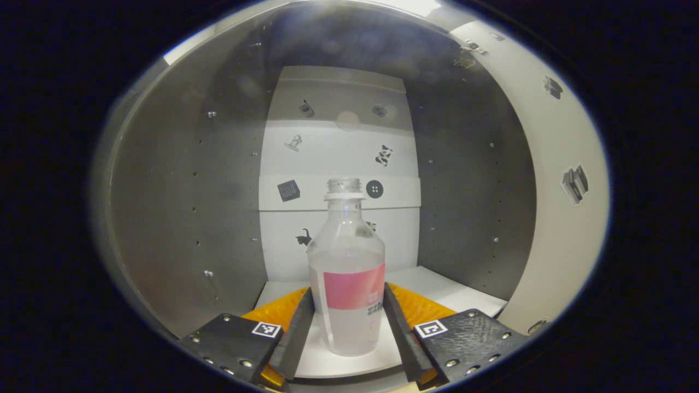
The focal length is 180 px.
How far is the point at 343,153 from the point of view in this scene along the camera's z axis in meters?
0.393

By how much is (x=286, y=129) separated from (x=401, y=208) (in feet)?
1.157

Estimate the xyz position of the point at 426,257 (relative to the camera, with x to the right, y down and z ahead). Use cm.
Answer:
(19.9, 16.9, 38.7)

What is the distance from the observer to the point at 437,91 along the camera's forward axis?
309 millimetres

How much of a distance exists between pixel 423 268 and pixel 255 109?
547 mm

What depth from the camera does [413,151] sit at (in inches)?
17.20

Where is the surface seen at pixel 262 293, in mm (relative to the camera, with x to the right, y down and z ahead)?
(-163, 207, 259)

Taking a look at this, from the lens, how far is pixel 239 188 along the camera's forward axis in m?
0.226

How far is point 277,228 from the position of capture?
0.348m

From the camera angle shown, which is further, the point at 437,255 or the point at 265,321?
the point at 437,255

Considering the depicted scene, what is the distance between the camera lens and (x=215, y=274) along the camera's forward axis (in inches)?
4.96

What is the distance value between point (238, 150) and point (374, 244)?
0.233 m

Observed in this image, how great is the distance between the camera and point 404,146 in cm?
43.2

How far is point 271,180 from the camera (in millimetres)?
350

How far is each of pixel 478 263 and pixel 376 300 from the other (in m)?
0.254

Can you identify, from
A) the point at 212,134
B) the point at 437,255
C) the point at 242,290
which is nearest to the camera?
the point at 212,134

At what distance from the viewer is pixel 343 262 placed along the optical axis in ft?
0.330

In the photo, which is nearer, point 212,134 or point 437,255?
point 212,134

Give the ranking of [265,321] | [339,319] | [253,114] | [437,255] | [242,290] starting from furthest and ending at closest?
1. [437,255]
2. [253,114]
3. [242,290]
4. [339,319]
5. [265,321]

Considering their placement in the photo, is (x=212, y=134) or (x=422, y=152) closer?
(x=212, y=134)

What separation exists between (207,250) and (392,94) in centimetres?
60.4

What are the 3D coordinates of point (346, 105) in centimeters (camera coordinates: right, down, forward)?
(-0.3, -28.7, 40.8)

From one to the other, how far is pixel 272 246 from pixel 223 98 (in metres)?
0.329
